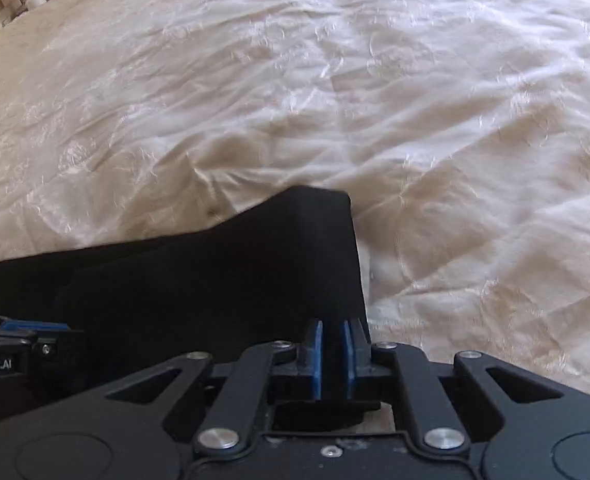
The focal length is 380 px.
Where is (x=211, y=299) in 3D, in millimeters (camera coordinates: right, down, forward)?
(-47, 33, 211)

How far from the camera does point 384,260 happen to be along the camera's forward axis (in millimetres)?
199

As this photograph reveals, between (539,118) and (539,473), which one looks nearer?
(539,473)

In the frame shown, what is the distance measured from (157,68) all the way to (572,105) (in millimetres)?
408

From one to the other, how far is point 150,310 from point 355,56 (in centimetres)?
25.3

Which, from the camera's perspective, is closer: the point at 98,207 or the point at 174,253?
the point at 174,253

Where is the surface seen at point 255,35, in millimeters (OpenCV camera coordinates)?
(-46, -211, 358)

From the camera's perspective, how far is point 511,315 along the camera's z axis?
0.526 feet

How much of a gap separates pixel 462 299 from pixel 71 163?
37.3cm

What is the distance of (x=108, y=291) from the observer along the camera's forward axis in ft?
0.771

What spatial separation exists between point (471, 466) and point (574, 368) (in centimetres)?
13.9

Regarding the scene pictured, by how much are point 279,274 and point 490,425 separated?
0.145 meters

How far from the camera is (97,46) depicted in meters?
0.536

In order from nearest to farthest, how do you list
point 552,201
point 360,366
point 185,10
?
point 360,366
point 552,201
point 185,10

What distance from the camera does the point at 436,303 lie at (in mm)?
177

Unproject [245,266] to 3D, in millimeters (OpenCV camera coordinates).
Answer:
(-27, 14, 207)

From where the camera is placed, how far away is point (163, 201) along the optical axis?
273mm

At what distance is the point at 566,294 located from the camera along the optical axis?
15.4cm

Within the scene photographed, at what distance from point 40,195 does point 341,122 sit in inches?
12.19

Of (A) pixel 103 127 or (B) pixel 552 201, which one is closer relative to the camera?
(B) pixel 552 201

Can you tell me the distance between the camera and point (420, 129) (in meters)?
0.233

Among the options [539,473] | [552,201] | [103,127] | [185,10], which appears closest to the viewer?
[539,473]

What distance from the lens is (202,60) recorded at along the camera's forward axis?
364mm
